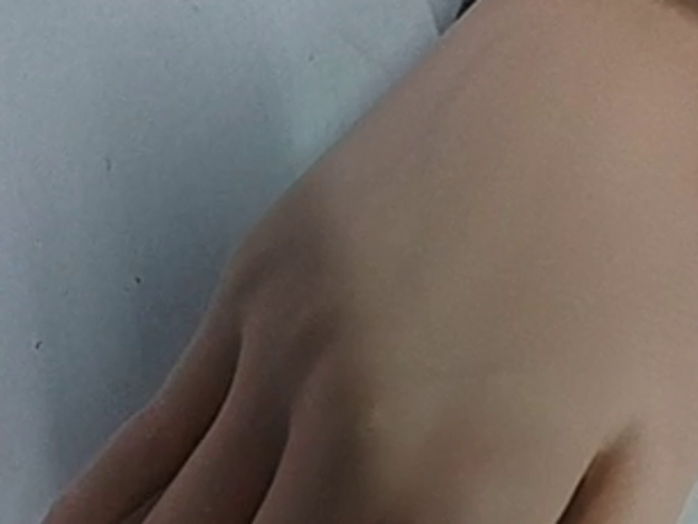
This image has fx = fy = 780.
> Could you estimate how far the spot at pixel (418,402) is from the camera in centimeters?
10.7
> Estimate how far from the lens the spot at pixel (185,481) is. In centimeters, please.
11.8
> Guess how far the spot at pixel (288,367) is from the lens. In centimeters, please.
11.5
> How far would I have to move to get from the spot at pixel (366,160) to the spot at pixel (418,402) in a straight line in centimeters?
4.2
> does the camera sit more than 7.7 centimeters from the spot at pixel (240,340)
yep
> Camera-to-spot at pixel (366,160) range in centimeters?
12.6
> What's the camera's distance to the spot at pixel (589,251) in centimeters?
11.4
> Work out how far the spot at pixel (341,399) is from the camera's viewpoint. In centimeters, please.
10.9
